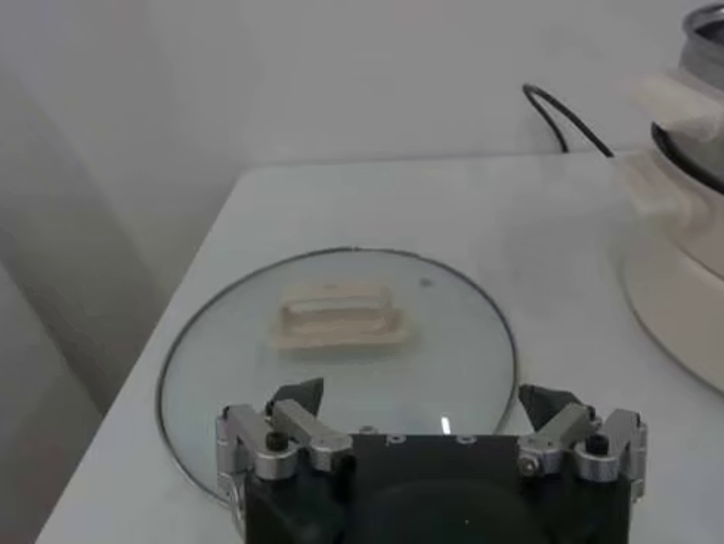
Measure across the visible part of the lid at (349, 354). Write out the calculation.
Physical span ~ 28.5 cm
Opposite edges: (157, 400), (504, 318)
Span in the image = sqrt((504 - 157)**2 + (400 - 318)**2) = 357 px
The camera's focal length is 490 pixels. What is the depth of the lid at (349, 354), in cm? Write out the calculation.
Distance = focal length * physical span / span in the image = 490 * 28.5 / 357 = 39.1 cm
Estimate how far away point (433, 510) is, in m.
0.127
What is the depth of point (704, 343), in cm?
34.8
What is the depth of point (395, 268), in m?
0.481
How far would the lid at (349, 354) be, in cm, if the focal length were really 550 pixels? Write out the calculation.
Distance = focal length * physical span / span in the image = 550 * 28.5 / 357 = 43.9 cm
